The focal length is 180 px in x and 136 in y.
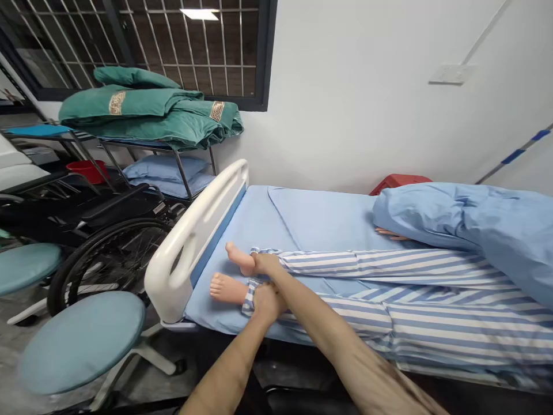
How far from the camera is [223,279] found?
42.4 centimetres

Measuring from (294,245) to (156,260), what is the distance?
1.639 feet

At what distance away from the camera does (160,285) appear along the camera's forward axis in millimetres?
357

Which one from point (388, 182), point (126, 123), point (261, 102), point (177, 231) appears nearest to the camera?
point (177, 231)

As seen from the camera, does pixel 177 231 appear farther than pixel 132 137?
No

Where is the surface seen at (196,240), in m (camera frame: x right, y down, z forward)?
(-0.229, 0.123, 0.489)

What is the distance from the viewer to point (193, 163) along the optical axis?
51.82 inches

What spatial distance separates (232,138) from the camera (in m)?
1.33

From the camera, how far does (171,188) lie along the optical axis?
4.063 feet

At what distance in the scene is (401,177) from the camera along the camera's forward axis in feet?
4.77

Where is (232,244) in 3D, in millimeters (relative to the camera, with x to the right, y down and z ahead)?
(-127, 136, 493)

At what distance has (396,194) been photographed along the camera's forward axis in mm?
789

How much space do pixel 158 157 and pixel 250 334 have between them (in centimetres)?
141.3

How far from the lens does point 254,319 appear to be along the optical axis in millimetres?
383

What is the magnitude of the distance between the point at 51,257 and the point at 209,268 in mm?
731

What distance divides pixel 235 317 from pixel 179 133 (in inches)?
37.31

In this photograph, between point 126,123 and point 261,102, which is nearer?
point 126,123

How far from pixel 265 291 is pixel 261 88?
1418 millimetres

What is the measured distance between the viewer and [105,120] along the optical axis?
0.90m

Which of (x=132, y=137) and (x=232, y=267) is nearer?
(x=232, y=267)

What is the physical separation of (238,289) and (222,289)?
0.05m

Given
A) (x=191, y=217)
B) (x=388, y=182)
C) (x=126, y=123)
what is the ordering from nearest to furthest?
(x=191, y=217)
(x=126, y=123)
(x=388, y=182)

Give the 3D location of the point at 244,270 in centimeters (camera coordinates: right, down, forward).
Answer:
(-10.3, 26.5, 56.2)
